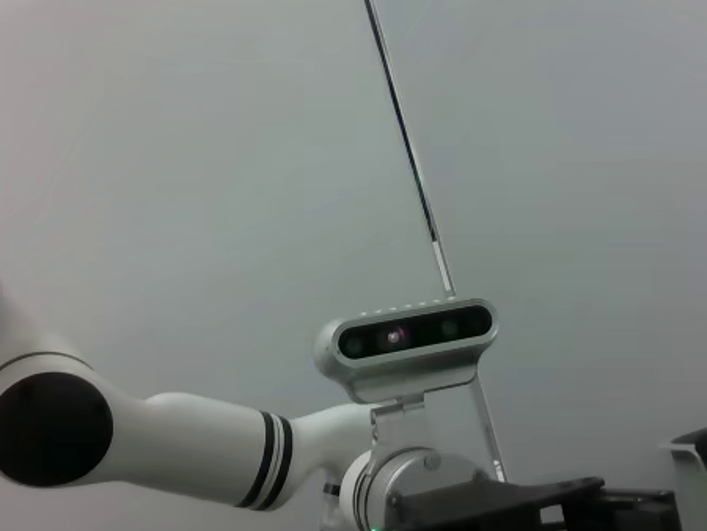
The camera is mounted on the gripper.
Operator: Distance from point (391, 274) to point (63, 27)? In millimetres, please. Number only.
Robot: 301
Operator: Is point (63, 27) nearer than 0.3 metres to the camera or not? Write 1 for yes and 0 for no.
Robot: 0
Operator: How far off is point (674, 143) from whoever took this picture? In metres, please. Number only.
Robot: 0.720
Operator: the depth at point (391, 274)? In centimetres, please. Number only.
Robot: 70.5
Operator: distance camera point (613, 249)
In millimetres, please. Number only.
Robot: 711
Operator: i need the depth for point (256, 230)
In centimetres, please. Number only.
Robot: 70.8
